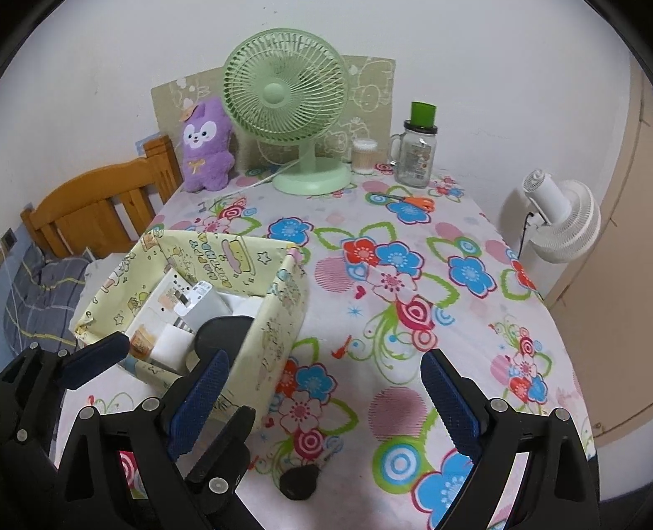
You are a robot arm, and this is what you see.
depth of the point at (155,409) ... 0.06 m
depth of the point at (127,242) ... 0.71 m
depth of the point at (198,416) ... 0.07 m
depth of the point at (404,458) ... 0.17 m
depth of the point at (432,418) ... 0.20 m
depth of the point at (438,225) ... 0.41 m
